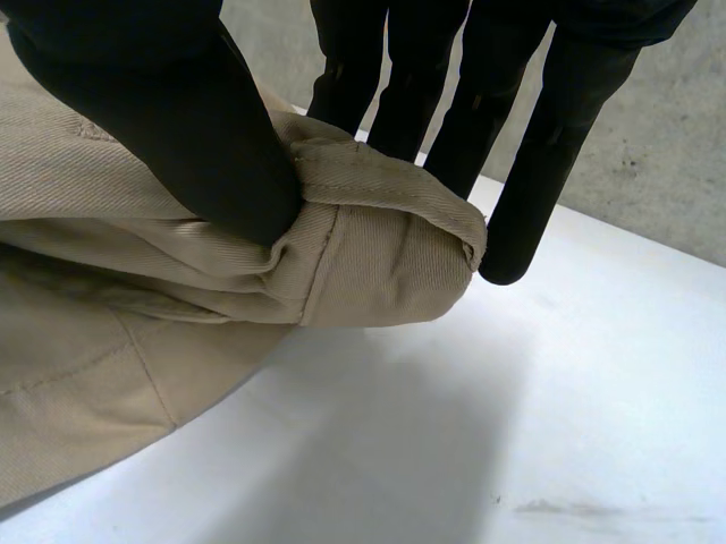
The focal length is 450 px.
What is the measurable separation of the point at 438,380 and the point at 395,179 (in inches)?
4.88

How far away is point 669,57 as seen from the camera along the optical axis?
19.47 inches

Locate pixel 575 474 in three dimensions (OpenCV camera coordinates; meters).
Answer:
(0.081, 0.077, 0.165)

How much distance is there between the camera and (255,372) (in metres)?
0.17

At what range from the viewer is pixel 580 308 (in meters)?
0.30

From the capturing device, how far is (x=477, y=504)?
5.68 inches

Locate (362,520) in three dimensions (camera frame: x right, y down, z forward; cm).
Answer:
(0.1, 7.4, 13.1)

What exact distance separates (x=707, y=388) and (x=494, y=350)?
12.8 centimetres

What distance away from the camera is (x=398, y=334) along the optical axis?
218 mm

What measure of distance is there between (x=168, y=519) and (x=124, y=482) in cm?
1.8

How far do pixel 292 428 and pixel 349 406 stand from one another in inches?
0.99

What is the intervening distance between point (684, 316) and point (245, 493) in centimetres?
34.7

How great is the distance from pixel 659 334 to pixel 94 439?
320 mm

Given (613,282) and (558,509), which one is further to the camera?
(613,282)

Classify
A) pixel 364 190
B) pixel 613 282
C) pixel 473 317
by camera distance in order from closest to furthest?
pixel 364 190 < pixel 473 317 < pixel 613 282

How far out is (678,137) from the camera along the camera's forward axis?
510 millimetres

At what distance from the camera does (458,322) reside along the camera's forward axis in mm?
243

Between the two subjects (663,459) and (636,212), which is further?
(636,212)

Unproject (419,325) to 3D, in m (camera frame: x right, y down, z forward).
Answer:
(0.031, 0.030, 0.230)

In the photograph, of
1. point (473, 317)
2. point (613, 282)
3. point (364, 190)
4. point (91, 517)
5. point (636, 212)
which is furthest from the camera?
point (636, 212)

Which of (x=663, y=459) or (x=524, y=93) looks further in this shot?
(x=524, y=93)

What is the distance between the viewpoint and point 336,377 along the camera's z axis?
182 millimetres

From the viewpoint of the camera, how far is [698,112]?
0.49 m
